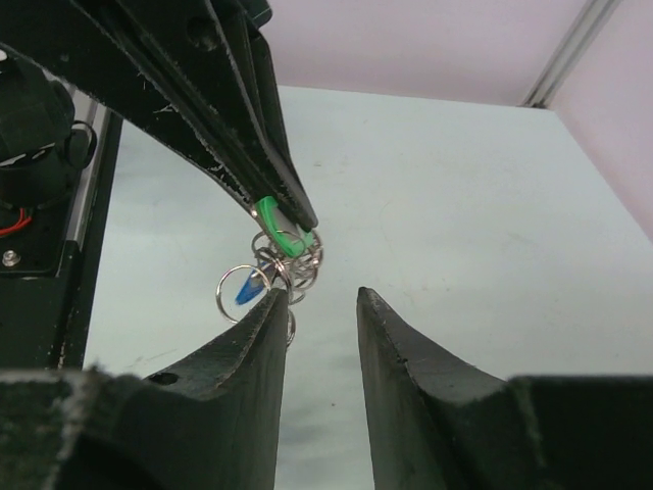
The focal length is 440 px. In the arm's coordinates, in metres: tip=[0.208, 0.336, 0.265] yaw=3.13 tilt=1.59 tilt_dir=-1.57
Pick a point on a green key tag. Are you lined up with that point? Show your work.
Green key tag: at (294, 240)
Going straight down, the gripper lands at: (255, 475)
Gap right in the picture ≈ -0.012 m (measured parallel to the ground, though from here the point appears right of the landing spot)
Gap up in the picture ≈ 0.014 m
Picture right, in the arm's axes = (cos(yaw), sin(yaw)) = (cos(3.13), sin(3.13)) = (-1.000, 0.012)
Picture up, in the arm's axes = (-sin(yaw), cos(yaw)) = (-0.012, -1.000)
Move = gap right × picture right + gap up × picture up = -0.012 × (-1.000, 0.012) + 0.014 × (-0.012, -1.000) = (0.012, -0.014) m
Target = tip + move = (0.208, 0.336) + (0.012, -0.014) = (0.220, 0.322) m
Length of the move = √(0.012² + (-0.014)²) = 0.018 m
Lined up (within 0.02 m)? 0.018 < 0.02, so yes
